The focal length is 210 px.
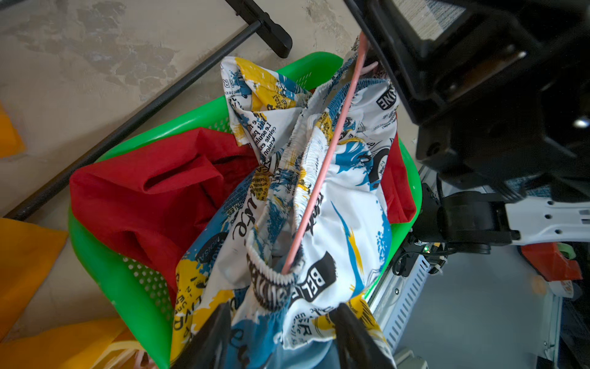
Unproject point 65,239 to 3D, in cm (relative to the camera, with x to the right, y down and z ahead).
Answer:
(-22.7, 5.9, 21.3)

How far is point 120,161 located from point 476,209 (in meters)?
0.421

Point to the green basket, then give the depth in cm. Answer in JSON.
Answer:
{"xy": [127, 264], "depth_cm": 16.7}

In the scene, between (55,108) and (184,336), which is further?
(55,108)

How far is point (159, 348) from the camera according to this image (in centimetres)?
15.6

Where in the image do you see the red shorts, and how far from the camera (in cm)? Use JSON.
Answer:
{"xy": [150, 191], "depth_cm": 16.2}

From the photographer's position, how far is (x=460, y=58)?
0.089 m

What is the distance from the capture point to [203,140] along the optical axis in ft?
0.674

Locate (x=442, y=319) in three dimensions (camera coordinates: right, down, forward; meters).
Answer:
(0.303, 0.253, 0.397)

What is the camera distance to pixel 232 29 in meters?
0.329

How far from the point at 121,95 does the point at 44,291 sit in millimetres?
211

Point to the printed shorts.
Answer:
(322, 200)

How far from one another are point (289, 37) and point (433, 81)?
0.311 m

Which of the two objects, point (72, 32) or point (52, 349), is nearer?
point (52, 349)

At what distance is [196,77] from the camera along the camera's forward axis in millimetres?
290

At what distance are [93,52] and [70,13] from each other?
1.89 inches

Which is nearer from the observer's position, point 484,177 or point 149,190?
point 484,177

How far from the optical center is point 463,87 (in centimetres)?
9.0

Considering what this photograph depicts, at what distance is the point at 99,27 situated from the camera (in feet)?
0.841

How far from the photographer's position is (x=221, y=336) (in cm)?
7.8
